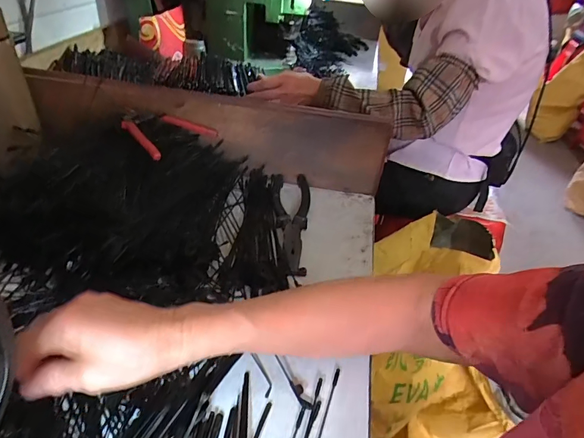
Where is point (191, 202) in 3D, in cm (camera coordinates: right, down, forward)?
(-12.6, -2.1, 49.9)

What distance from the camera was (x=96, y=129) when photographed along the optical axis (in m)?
0.599

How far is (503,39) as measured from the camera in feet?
2.309

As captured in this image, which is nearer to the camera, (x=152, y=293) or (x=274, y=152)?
(x=152, y=293)

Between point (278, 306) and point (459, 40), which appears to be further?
point (459, 40)

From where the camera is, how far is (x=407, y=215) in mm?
1009

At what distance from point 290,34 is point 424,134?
436mm

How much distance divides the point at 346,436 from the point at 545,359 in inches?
6.19

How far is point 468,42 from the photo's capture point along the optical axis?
0.681 meters

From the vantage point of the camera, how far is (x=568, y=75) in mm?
2056

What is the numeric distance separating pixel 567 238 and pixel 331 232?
174.1 cm

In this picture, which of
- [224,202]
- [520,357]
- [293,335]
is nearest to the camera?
[520,357]

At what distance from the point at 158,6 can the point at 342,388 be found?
0.861 m

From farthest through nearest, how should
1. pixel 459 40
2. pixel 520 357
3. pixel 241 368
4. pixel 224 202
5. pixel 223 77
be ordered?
1. pixel 223 77
2. pixel 459 40
3. pixel 224 202
4. pixel 241 368
5. pixel 520 357

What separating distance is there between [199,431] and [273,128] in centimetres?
38.7

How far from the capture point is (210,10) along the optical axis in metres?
0.907

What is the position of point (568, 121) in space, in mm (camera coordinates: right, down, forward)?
(1600, -563, 2306)

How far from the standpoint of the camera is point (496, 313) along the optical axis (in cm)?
27.1

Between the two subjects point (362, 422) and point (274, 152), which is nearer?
point (362, 422)

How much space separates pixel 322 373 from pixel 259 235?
0.618 ft

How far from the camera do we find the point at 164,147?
20.82 inches

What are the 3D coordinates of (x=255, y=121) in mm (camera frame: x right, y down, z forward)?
(-51, -136, 555)

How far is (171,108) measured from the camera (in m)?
0.569
